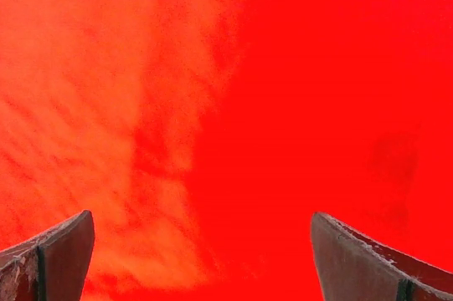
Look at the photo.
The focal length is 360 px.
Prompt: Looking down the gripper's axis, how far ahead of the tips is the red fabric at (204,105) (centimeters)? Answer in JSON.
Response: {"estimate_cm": 8.0}

